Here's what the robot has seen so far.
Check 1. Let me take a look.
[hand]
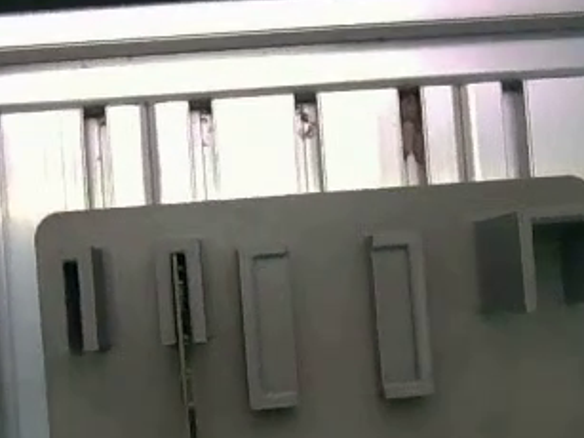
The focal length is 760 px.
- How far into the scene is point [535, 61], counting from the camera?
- I'd say 30.3cm.
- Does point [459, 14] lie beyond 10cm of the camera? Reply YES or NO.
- YES
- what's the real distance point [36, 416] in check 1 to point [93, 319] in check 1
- Somewhere around 5.4cm.
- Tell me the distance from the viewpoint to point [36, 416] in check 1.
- The depth is 26.8cm.
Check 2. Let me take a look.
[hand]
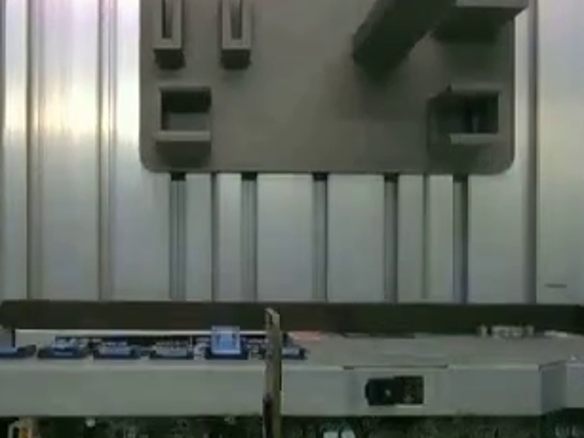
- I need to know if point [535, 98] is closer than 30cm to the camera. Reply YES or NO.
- NO
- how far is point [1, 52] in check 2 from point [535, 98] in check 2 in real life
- Roughly 30.1cm.
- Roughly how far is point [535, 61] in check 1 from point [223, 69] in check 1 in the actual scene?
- approx 12.0cm
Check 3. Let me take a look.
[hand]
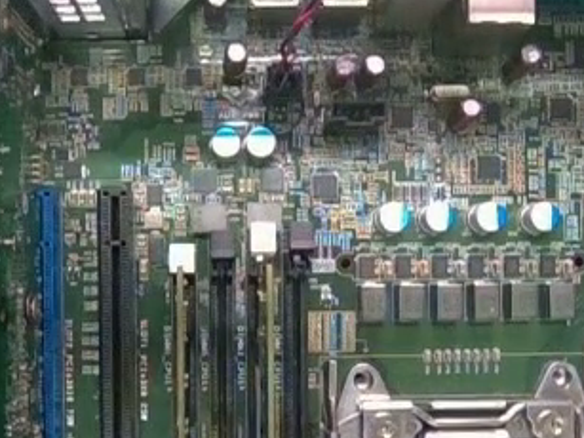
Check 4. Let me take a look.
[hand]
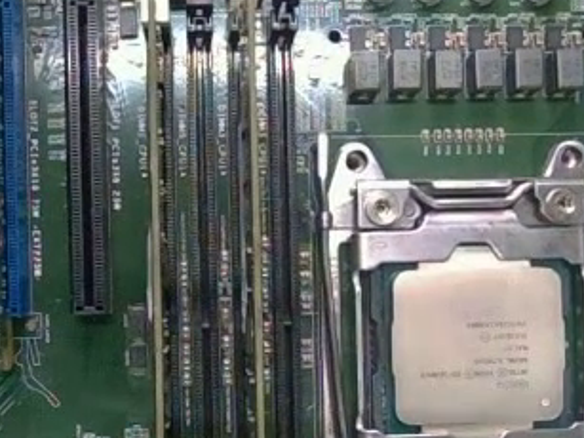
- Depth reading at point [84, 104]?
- It's about 18.6cm away.
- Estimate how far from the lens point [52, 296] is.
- 18.6cm from the camera.
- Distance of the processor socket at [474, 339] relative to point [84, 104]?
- About 11.3cm apart.
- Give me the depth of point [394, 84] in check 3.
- Estimated at 21.8cm.
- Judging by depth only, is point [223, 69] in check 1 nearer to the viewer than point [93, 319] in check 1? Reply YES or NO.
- NO
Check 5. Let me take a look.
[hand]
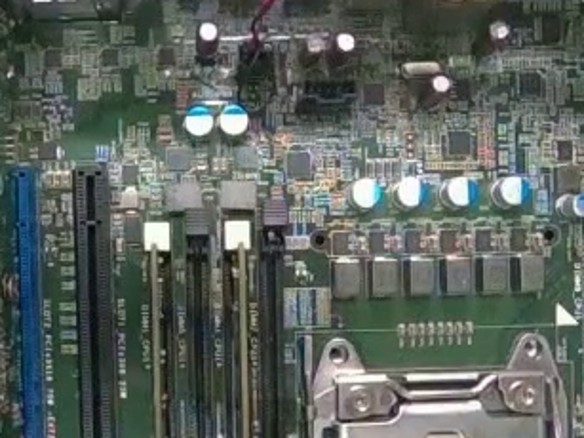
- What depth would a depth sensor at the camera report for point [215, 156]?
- About 21.3cm.
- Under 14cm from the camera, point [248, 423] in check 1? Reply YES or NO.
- NO
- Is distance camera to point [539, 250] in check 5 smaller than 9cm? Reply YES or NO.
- NO
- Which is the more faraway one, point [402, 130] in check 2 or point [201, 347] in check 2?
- Point [402, 130] in check 2 sits farther back.
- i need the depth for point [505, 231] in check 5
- About 22.1cm from the camera.
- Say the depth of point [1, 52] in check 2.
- 41.4cm from the camera.
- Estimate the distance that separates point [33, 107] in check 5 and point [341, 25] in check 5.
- Somewhere around 9.0cm.
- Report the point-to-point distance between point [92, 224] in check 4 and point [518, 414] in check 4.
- Somewhere around 11.6cm.
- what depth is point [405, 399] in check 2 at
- 25.3cm from the camera.
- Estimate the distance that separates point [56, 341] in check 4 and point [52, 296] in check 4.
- 1.2cm or so.
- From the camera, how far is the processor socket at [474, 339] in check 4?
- The processor socket at [474, 339] in check 4 sits about 18.9cm away.
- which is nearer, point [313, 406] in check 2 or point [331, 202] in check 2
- I'd say point [313, 406] in check 2.
